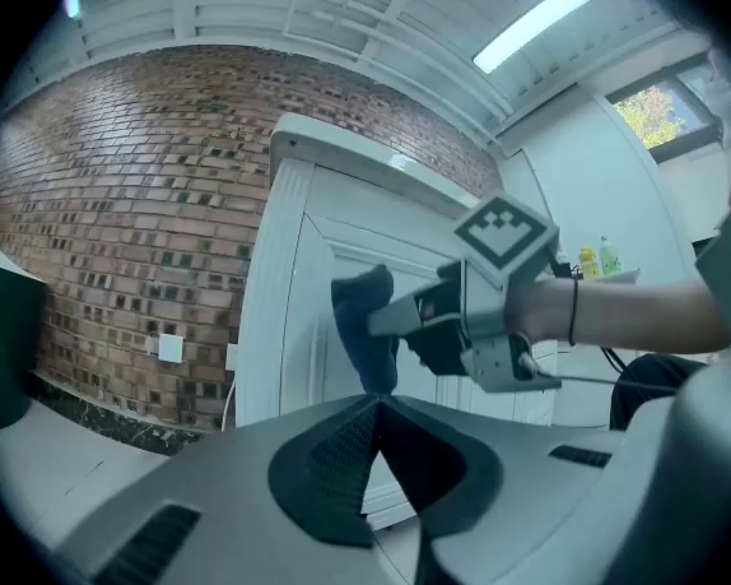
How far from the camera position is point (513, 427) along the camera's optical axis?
55 millimetres

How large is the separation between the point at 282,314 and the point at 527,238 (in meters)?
0.250

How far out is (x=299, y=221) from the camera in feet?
0.826

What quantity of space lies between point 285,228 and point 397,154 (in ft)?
0.750

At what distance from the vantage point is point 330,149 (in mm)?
250

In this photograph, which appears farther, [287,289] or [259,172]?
[259,172]

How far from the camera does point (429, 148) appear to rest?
4.072 feet

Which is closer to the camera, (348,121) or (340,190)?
(340,190)

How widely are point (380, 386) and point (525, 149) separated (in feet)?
8.947

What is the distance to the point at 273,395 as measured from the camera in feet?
0.655

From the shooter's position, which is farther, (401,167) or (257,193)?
(257,193)

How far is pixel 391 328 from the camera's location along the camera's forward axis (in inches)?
6.90

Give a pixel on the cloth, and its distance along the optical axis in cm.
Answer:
(364, 326), 19.5 cm

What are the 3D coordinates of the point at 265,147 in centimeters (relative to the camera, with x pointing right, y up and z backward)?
(-47.4, 67.9, -73.0)

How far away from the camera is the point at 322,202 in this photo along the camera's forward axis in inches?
10.68

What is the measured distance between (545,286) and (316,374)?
0.832ft

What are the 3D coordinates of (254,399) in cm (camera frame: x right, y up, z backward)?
(-13.1, -12.3, -19.0)

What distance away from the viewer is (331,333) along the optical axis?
24.6 cm
